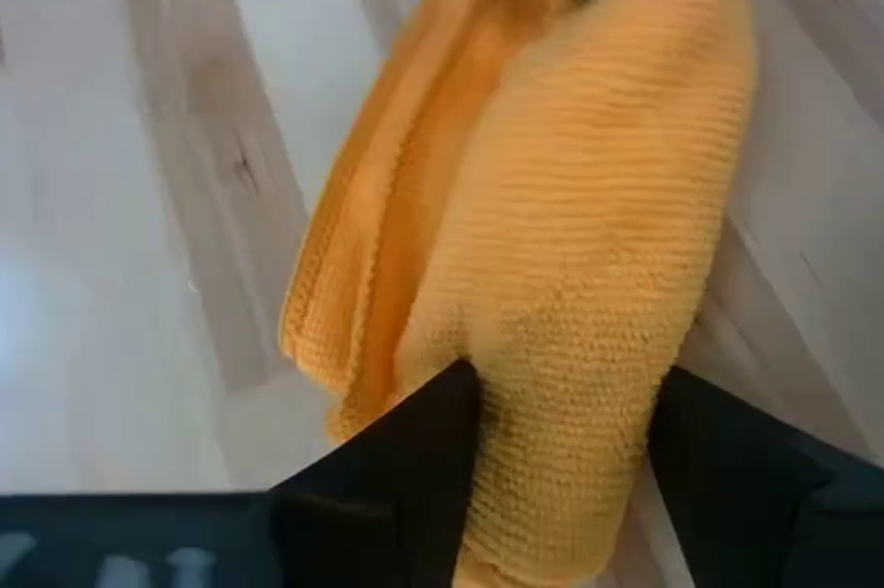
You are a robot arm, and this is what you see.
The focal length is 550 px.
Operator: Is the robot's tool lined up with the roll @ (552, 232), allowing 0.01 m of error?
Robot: Nope.
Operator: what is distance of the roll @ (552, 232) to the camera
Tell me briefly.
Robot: Depth: 0.102 m.
